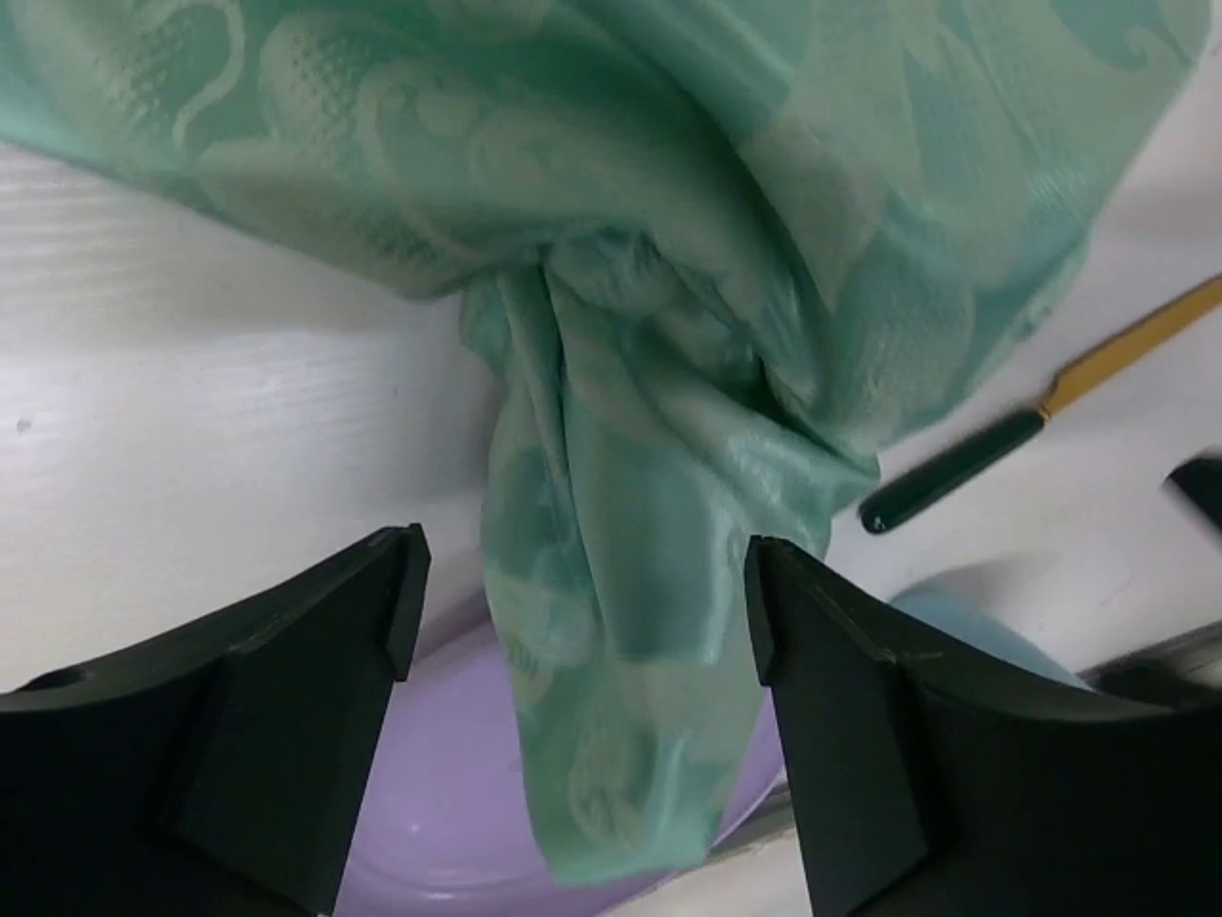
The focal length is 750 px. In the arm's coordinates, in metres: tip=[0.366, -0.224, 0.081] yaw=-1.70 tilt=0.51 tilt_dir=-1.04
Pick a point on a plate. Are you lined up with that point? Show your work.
Plate: at (430, 831)
Spot straight below the gripper: (515, 443)
Gap right in the image ≈ -0.039 m
Gap up in the image ≈ -0.182 m
Image right, in the arm's axes = (cos(yaw), sin(yaw)) = (cos(-1.70), sin(-1.70)) = (-0.129, -0.992)
Image up, in the arm's axes = (-sin(yaw), cos(yaw)) = (0.992, -0.129)
Move = gap right · image right + gap up · image up = -0.039 · (-0.129, -0.992) + (-0.182) · (0.992, -0.129) = (-0.176, 0.062) m
New position = tip + move = (0.366, -0.224) + (-0.176, 0.062) = (0.190, -0.162) m
Distance to move = √((-0.176)² + 0.062²) = 0.187 m
Lined up (within 0.02 m)? 0.187 ≥ 0.02, so no
